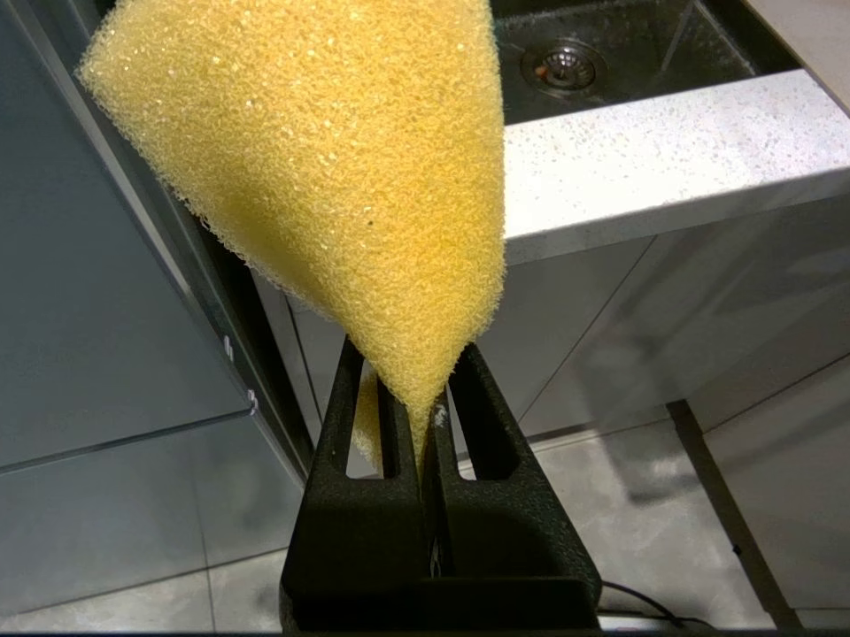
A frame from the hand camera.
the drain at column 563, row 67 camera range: 79.2 cm
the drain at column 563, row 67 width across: 11.0 cm
